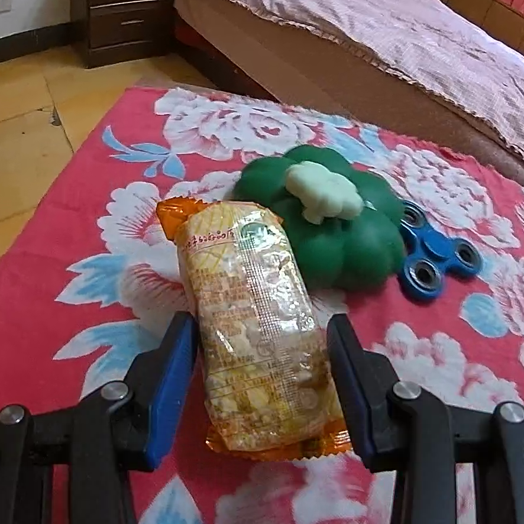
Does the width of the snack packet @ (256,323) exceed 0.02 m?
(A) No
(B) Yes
(B) Yes
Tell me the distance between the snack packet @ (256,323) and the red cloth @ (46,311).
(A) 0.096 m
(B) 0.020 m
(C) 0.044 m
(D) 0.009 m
(A) 0.096 m
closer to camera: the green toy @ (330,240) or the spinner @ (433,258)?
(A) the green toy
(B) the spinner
(A) the green toy
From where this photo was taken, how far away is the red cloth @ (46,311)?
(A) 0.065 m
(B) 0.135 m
(B) 0.135 m
